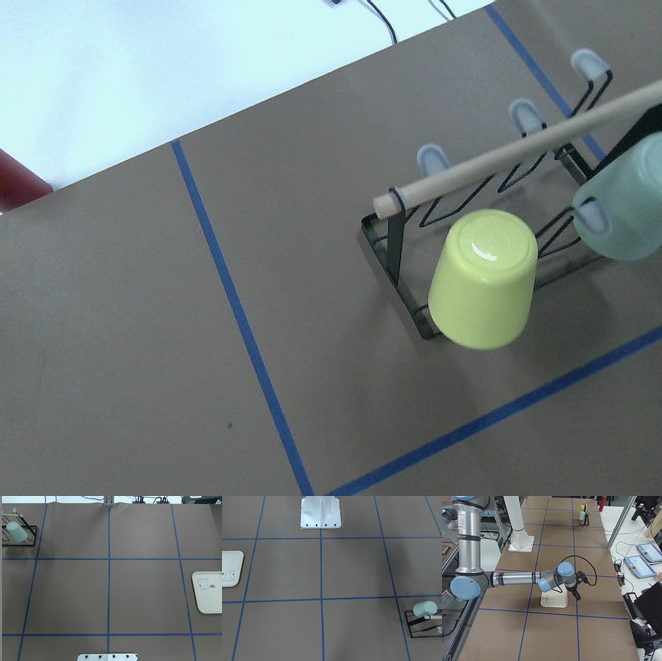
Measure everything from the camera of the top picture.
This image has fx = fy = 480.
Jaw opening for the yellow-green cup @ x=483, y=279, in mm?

66mm

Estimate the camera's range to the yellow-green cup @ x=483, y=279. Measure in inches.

12.0in

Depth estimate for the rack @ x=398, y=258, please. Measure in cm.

41.6cm

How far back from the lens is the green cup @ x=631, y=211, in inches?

13.4in

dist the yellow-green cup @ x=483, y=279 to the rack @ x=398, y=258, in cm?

11.8cm

